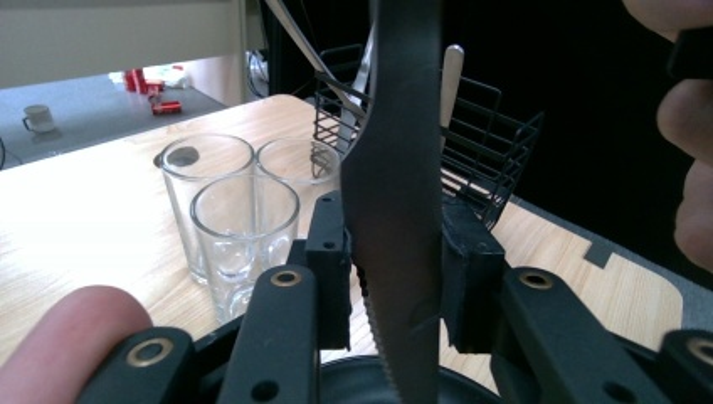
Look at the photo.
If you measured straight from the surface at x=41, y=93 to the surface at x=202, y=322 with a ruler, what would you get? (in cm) 233.1cm.
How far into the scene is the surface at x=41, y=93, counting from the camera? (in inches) 74.8in.
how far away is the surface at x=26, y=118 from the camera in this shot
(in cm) 157.7cm.
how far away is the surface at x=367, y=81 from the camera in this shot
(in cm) 40.1cm.
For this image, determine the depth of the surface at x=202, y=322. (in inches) 10.8in.
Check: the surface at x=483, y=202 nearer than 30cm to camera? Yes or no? No.
